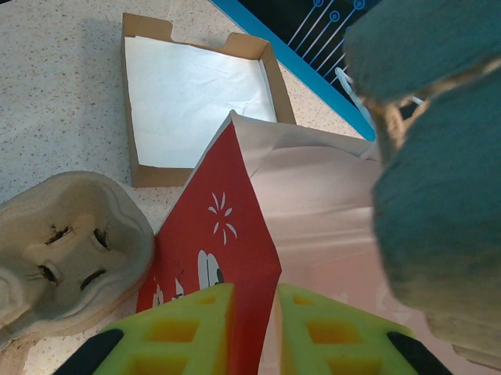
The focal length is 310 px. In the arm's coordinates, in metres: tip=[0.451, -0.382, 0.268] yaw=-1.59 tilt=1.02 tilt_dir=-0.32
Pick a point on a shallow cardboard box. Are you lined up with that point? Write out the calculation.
Shallow cardboard box: at (244, 46)
Going straight down, the gripper lands at: (254, 298)
Error right in the image ≈ 0.073 m (as if seen from straight overhead; perspective puts the point's pixel left of the landing spot)
Error up in the image ≈ 0.383 m
Image right, in the arm's axes = (cos(yaw), sin(yaw)) = (cos(-1.59), sin(-1.59)) = (-0.019, -1.000)
Image up, in the arm's axes = (-sin(yaw), cos(yaw)) = (1.000, -0.019)
Move = error right × image right + error up × image up = 0.073 × (-0.019, -1.000) + 0.383 × (1.000, -0.019) = (0.382, -0.080) m
Goal = tip + move = (0.451, -0.382) + (0.382, -0.080) = (0.833, -0.462) m
Distance to move = √(0.382² + (-0.080)²) = 0.390 m
Lined up (within 0.02 m)? 0.390 ≥ 0.02, so no
